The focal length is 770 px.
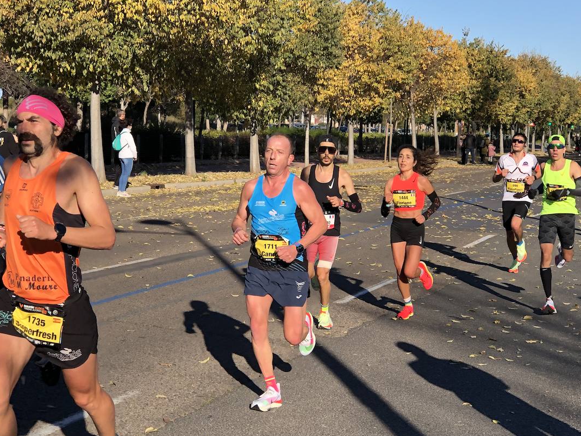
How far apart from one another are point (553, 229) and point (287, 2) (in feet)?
72.3

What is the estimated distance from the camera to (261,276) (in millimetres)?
5375

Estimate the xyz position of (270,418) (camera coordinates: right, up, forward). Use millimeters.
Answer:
(-129, -1321, 5046)

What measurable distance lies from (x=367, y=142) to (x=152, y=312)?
60075 millimetres

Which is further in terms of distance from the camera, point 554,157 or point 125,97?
point 125,97

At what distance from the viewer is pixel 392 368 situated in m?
6.31

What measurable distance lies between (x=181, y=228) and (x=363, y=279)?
552 centimetres

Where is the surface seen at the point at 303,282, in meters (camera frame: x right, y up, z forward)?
(0.09, -0.46, 5.48)

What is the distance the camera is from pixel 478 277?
35.9 ft

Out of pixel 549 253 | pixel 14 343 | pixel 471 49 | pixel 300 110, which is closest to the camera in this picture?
pixel 14 343

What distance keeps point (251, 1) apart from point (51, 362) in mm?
23880

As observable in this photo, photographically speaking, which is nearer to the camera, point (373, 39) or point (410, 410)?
point (410, 410)

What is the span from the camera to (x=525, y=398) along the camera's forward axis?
5728 mm

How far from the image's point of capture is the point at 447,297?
9528mm

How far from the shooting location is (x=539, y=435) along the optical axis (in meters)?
4.99

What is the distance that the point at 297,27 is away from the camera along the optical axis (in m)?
31.3

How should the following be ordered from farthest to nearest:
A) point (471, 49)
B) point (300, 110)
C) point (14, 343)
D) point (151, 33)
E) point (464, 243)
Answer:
1. point (471, 49)
2. point (300, 110)
3. point (151, 33)
4. point (464, 243)
5. point (14, 343)

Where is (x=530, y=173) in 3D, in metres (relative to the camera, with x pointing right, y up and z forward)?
(3.41, 0.63, 11.10)

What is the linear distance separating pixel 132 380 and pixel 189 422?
3.05 ft

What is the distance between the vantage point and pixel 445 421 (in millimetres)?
5139

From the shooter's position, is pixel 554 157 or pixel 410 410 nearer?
pixel 410 410

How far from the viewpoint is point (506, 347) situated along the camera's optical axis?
717cm

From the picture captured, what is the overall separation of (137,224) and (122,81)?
10.4m
